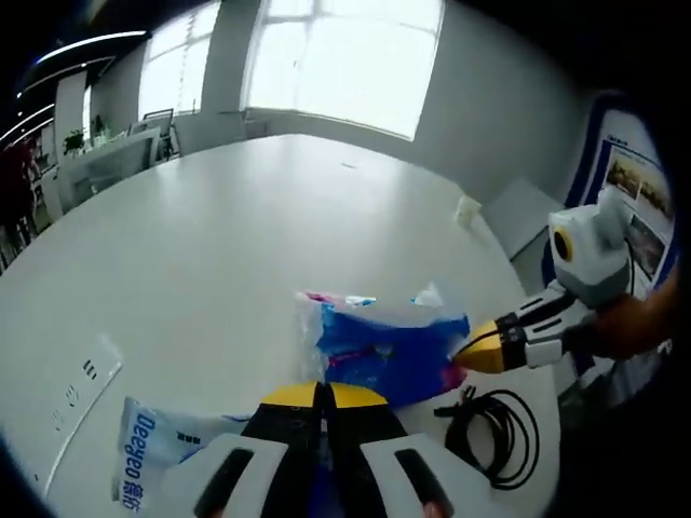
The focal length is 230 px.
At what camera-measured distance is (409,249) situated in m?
0.390

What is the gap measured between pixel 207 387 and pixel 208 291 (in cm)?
11.9

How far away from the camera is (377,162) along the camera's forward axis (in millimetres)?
877

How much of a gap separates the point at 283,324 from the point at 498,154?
2142 millimetres

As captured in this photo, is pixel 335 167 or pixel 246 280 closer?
pixel 246 280

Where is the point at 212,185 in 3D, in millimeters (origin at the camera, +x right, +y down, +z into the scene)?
(-299, -217, 470)

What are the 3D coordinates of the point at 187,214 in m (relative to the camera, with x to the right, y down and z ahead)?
(-0.282, -0.115, 0.362)

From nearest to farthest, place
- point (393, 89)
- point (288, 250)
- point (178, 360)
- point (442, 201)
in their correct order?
point (178, 360)
point (288, 250)
point (442, 201)
point (393, 89)

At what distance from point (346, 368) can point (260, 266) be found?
21.3 cm

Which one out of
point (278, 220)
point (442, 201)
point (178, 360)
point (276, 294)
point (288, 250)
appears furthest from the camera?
point (442, 201)

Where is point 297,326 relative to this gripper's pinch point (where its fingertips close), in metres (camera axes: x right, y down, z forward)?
(-0.037, 0.004, 0.111)

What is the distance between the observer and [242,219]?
370 millimetres

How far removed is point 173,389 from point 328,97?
246.6cm

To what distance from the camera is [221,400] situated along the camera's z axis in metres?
0.160

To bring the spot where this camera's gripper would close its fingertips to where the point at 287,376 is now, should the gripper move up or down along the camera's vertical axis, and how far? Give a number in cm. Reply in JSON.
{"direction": "down", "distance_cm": 4.2}

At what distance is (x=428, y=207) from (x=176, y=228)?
1.978 ft

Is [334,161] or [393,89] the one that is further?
[393,89]

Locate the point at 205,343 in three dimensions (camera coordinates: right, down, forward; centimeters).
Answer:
(-13.0, 6.9, 19.7)

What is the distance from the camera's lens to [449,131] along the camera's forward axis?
4.859ft

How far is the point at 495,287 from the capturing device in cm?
36.1

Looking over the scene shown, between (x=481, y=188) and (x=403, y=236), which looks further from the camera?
(x=481, y=188)

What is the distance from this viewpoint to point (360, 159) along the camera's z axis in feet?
2.853

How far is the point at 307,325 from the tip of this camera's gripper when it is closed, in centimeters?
11.5

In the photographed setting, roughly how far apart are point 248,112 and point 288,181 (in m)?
2.406

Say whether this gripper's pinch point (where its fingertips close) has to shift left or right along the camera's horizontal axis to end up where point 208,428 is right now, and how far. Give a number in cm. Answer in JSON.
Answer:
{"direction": "left", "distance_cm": 9.6}

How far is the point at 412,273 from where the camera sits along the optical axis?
33.9 cm

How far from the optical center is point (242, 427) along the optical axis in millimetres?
140
